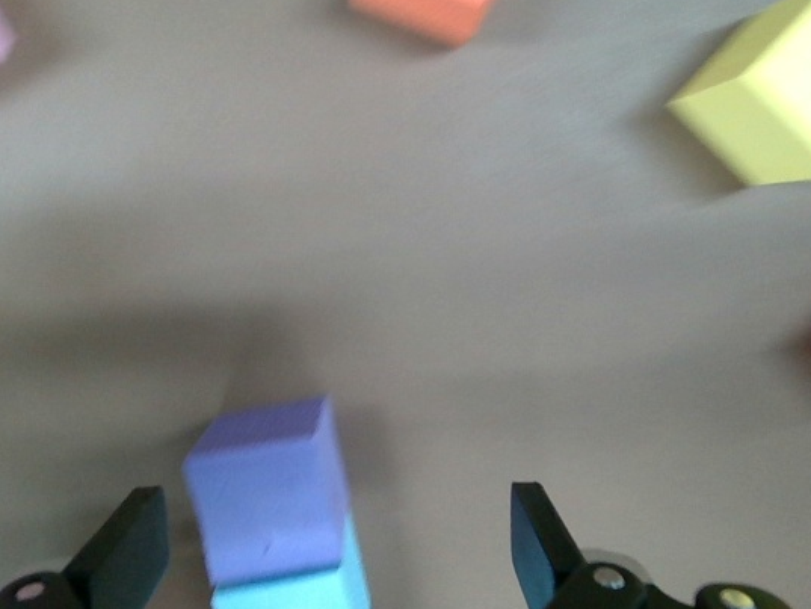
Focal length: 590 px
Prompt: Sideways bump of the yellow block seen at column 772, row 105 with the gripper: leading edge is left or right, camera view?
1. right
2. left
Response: 1

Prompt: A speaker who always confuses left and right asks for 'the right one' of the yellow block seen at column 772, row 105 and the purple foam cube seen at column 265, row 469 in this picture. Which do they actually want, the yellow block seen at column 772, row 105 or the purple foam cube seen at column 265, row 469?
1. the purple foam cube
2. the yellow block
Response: 1

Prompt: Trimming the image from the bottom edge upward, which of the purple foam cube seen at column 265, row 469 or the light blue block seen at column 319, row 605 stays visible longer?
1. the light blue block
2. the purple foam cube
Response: 2

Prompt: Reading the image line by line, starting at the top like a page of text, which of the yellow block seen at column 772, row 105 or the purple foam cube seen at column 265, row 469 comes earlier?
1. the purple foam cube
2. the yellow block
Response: 2

